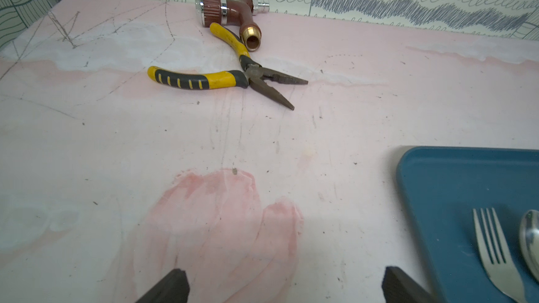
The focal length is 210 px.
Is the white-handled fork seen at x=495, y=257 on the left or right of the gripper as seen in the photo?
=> right
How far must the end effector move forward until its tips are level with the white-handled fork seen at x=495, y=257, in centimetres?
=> around 4cm
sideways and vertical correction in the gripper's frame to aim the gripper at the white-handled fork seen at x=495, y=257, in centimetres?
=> right: 15cm, then down: 3cm
